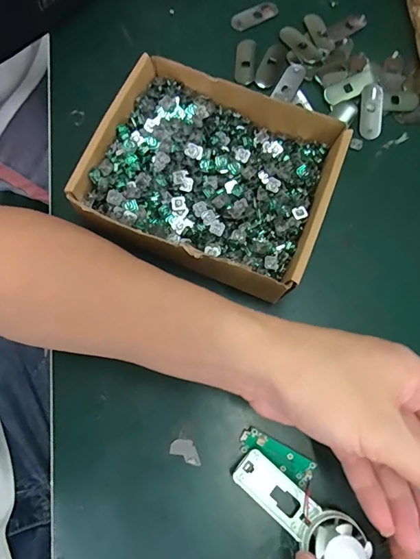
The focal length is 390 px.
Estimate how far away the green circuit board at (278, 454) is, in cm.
26.2
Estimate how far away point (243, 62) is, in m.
0.36
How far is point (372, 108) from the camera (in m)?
0.34
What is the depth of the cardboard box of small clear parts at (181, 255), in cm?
29.5
